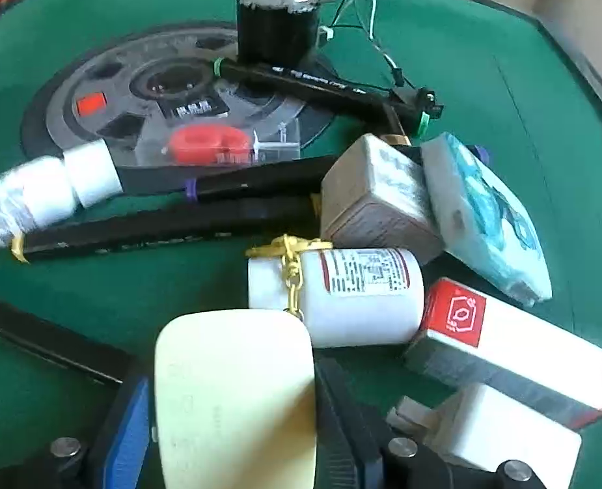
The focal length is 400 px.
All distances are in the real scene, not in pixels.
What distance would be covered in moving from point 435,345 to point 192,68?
246 mm

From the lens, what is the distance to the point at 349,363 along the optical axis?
0.477ft

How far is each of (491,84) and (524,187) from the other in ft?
0.42

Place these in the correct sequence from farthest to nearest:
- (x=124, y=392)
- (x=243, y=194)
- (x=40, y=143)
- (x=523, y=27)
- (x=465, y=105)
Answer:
(x=523, y=27)
(x=465, y=105)
(x=40, y=143)
(x=243, y=194)
(x=124, y=392)

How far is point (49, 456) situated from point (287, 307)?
0.265 feet

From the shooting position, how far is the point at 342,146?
22.1 centimetres

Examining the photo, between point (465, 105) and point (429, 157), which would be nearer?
point (429, 157)

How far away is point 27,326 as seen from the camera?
13.0cm

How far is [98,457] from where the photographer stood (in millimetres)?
65

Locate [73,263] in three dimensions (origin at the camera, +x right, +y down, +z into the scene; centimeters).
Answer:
(-10.2, 0.7, 16.1)

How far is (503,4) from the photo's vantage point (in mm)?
474

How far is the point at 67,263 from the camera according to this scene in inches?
6.31

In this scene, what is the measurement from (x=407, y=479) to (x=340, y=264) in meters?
0.08

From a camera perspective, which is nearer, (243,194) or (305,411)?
(305,411)

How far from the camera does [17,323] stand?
0.13 m

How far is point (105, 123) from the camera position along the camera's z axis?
223 mm

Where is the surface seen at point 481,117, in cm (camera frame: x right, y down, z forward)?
(13.3, -9.1, 26.1)

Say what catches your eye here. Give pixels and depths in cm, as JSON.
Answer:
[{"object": "pale yellow box", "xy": [235, 417], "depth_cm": 9.8}, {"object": "black cylindrical motor", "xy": [274, 25], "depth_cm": 23.0}, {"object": "teal tissue pack", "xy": [486, 214], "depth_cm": 13.2}, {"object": "round grey inset disc", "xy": [135, 97], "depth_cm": 23.9}, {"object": "red-and-white carton", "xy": [512, 355], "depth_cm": 12.0}, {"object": "small grey carton", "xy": [382, 198], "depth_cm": 13.7}]
